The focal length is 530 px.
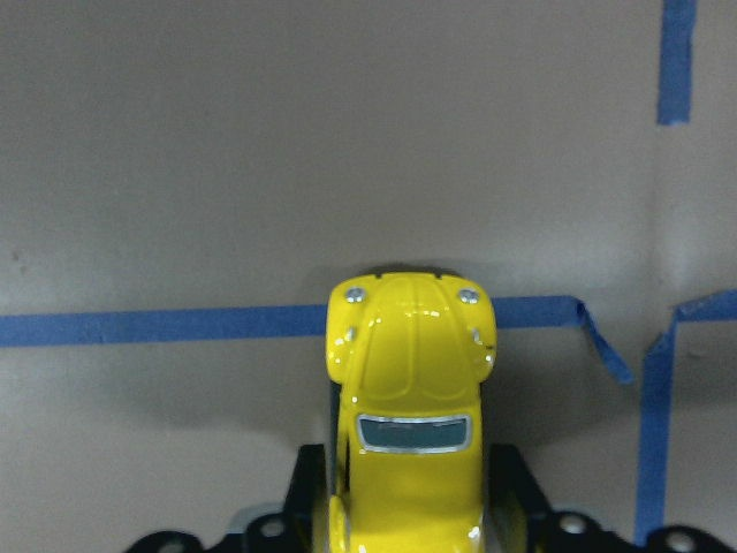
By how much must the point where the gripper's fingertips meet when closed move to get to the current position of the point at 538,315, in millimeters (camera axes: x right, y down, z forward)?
(42, -46, 12)

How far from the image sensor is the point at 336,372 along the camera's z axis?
0.492ft

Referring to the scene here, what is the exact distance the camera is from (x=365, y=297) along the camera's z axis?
0.495ft

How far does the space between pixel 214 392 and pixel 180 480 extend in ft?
0.110

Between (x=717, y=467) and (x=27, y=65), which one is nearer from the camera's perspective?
(x=27, y=65)

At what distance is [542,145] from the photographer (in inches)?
6.46

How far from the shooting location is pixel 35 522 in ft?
0.587

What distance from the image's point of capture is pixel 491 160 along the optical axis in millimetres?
164

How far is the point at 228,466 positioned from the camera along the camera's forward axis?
0.178 m

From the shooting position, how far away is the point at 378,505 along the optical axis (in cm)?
14.0

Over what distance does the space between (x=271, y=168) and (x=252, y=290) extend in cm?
3.9

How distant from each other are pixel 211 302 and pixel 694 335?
0.158m

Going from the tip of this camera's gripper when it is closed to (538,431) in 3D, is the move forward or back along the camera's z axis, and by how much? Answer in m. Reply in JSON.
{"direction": "forward", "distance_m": 0.019}

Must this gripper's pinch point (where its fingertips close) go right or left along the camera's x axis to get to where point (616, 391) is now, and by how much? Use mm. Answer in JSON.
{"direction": "right", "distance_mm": 69}

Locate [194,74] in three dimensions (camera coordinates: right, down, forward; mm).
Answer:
(-53, -60, 158)

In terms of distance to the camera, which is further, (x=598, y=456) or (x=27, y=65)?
(x=598, y=456)

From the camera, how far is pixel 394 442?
140 millimetres

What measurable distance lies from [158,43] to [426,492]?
0.148m

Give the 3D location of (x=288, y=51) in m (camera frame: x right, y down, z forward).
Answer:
(-0.025, -0.066, 0.158)

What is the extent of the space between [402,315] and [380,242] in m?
0.031

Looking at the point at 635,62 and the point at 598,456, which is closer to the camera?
the point at 635,62

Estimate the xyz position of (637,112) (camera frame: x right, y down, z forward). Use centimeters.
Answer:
(8.1, -5.0, 16.3)

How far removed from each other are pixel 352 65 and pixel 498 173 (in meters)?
0.055

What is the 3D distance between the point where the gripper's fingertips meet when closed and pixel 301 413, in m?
0.041

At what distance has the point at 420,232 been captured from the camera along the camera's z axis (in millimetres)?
167
